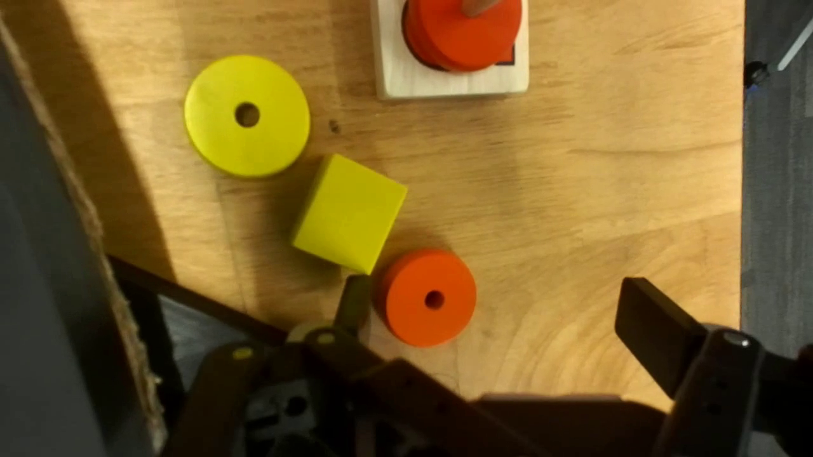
**Question:** 8 cm of clearance, enough for the yellow disc @ (244, 87)?
1) Yes
2) No
**Answer:** 1)

**Question:** Would the orange disc @ (427, 297) go between two walls 6 cm apart?
1) Yes
2) No
**Answer:** 1)

**Question:** What's the actual width across the yellow cube?
1) 0.4 cm
2) 1.4 cm
3) 2.8 cm
4) 0.7 cm
**Answer:** 3)

**Question:** So how far away from us is the orange disc @ (427, 297) in this picture?
1) 10.0 cm
2) 17.5 cm
3) 5.7 cm
**Answer:** 2)

**Question:** From the camera, how far is the yellow cube?
1) 14.6 cm
2) 35.8 cm
3) 56.1 cm
4) 22.9 cm
**Answer:** 1)

